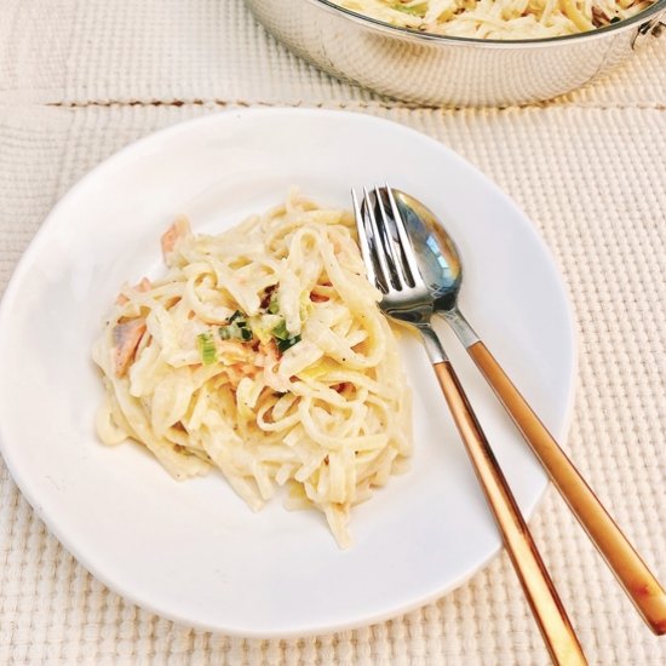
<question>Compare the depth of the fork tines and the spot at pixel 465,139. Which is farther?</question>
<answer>The spot at pixel 465,139.</answer>
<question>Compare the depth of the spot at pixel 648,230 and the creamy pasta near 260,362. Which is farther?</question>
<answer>The spot at pixel 648,230.</answer>
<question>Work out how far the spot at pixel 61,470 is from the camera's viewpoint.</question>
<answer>39.5 cm.</answer>
